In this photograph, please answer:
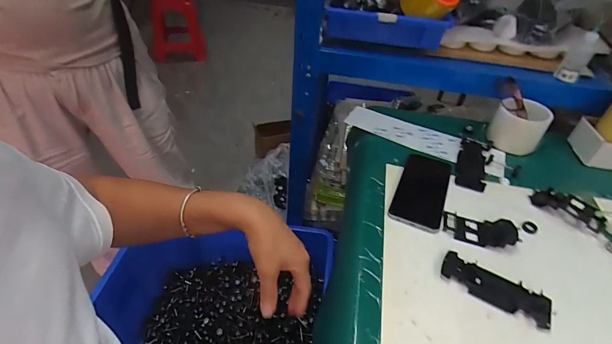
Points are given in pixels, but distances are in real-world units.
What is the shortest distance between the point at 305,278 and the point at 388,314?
0.104 meters

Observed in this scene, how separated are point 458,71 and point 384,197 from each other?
34.2 centimetres

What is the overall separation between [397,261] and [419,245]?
0.041 metres

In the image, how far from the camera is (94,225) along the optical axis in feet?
1.029

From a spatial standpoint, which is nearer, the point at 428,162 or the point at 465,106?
the point at 428,162

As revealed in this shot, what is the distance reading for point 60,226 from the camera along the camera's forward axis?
0.853 ft

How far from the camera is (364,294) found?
40.4 centimetres

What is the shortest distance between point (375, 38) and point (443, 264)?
466 millimetres

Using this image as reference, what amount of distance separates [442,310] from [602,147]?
45.4 centimetres

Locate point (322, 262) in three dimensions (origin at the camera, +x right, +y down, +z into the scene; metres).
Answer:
(0.052, 0.282, 1.057)

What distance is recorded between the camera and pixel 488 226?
1.599 ft

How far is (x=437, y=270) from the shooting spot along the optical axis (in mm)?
429

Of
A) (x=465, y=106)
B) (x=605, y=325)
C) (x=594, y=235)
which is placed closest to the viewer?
(x=605, y=325)

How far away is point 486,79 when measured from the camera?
27.00 inches

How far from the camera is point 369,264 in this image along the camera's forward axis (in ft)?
1.426

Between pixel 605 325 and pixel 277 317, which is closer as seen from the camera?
pixel 605 325

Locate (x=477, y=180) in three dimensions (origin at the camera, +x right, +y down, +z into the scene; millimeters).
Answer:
(282, 14, 559)

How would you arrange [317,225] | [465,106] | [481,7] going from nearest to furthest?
1. [481,7]
2. [465,106]
3. [317,225]

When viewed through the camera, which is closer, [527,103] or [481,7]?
[527,103]

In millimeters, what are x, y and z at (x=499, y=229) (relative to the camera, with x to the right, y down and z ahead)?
(271, 81, 475)

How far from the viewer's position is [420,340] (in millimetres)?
367

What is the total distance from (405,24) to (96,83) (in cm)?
61.4

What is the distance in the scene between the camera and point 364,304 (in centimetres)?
39.6
